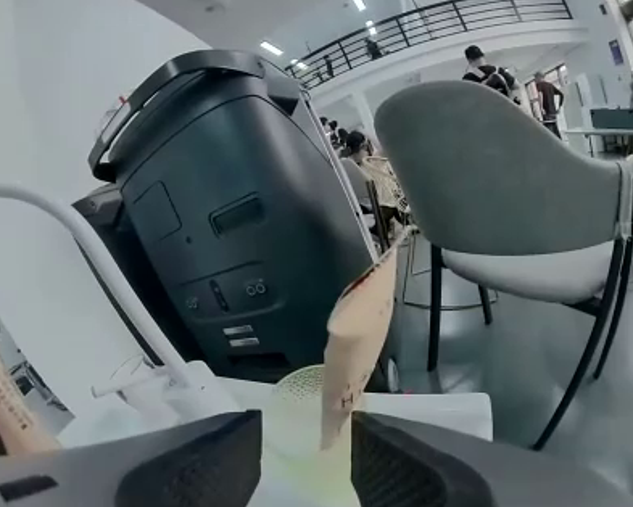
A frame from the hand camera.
further back: the spot at pixel [509, 224] or the spot at pixel [177, 206]: the spot at pixel [177, 206]
the spot at pixel [195, 198] depth value: 18.8 in
Distance (the spot at pixel [484, 190], the spot at pixel [264, 388]): 15.7 in
the spot at pixel [107, 464] to the spot at pixel [509, 224] straight line: 17.4 in
the spot at pixel [195, 198] / the spot at pixel [369, 111] distance: 210.8 in
